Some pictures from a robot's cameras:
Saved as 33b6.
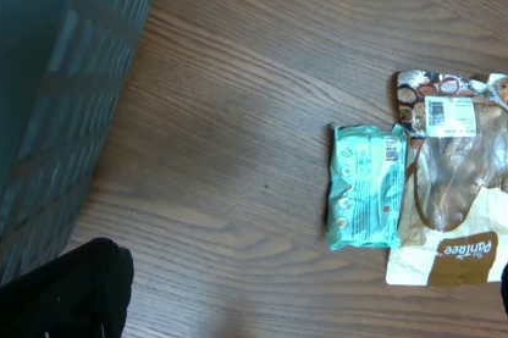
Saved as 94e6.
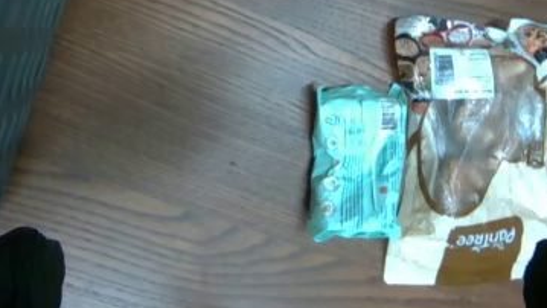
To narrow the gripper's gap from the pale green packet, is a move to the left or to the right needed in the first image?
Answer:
right
